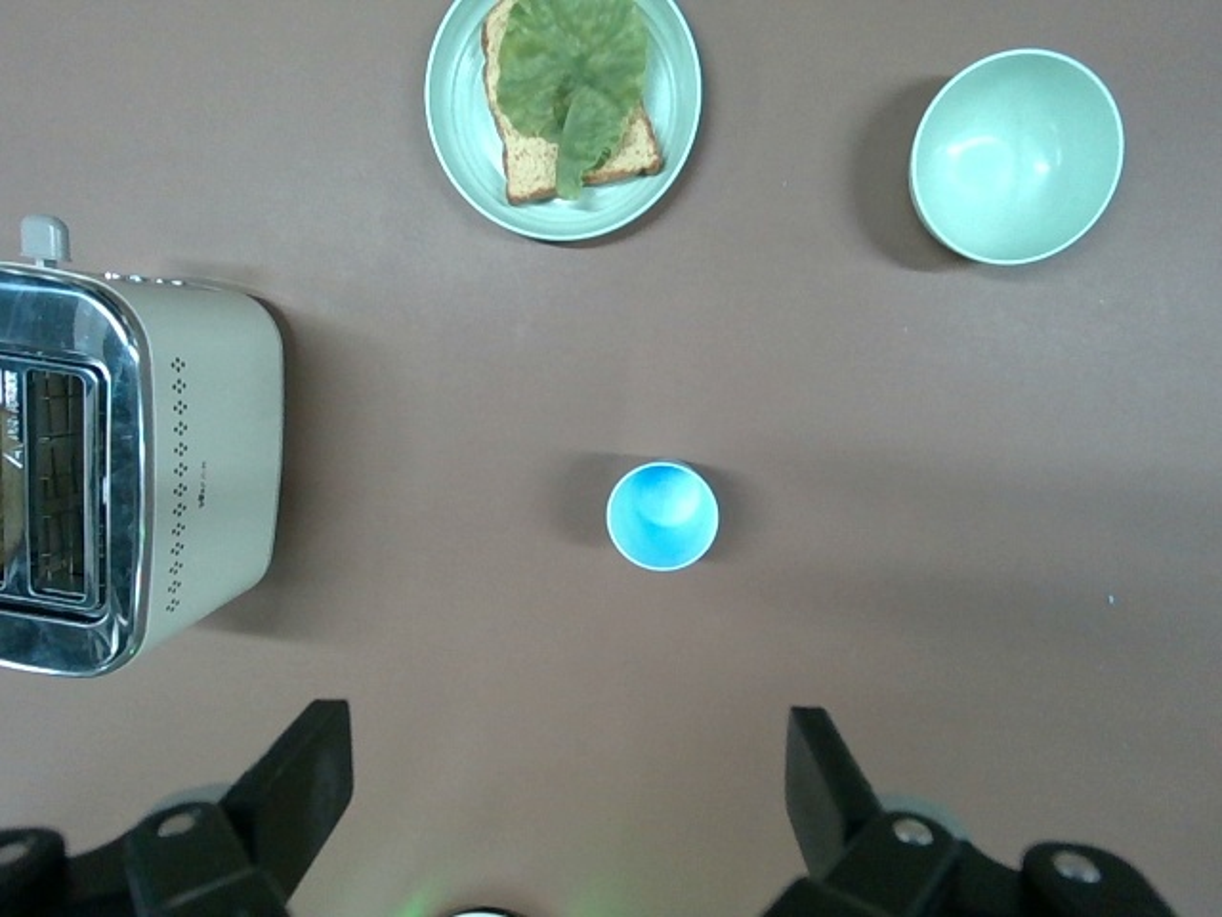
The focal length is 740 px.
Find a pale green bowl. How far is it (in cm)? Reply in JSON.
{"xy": [1020, 138], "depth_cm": 51.9}
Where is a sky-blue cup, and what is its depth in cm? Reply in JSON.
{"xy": [659, 507], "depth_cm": 59.3}
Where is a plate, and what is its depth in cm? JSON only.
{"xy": [464, 134], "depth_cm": 54.9}
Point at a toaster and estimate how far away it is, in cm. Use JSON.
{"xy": [142, 383], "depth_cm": 43.1}
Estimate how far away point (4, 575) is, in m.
0.459
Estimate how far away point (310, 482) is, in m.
0.618
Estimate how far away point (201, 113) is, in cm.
57.2
